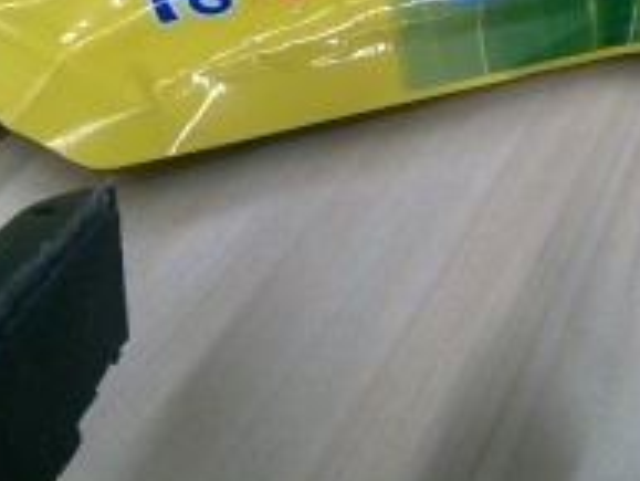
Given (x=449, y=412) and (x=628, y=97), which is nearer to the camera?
(x=449, y=412)

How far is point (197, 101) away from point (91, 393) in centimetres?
6.2

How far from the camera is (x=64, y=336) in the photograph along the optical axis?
3.02 inches

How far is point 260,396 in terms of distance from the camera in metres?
0.12

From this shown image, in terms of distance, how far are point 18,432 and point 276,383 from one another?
60 millimetres

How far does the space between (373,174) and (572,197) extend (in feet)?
0.13

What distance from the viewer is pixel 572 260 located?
0.445 feet

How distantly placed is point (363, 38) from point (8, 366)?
0.299ft

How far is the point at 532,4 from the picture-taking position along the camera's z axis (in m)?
0.14

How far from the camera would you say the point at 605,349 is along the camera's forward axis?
129mm

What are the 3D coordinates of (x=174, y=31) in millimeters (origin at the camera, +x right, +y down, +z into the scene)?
(-27, -39, 131)

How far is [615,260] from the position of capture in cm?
13.6

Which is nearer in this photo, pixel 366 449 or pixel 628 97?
pixel 366 449

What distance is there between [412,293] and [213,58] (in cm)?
5.6

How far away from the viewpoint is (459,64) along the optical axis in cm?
13.9

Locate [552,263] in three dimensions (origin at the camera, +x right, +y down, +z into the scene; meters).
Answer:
(0.044, 0.004, 0.135)

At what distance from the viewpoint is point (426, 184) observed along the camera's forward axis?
0.465 ft

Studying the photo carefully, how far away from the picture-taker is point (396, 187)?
5.56 inches

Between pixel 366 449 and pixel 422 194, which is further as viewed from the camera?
pixel 422 194

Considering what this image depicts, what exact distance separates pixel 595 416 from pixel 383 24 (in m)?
0.08

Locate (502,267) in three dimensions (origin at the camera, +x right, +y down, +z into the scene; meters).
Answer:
(0.034, 0.005, 0.135)
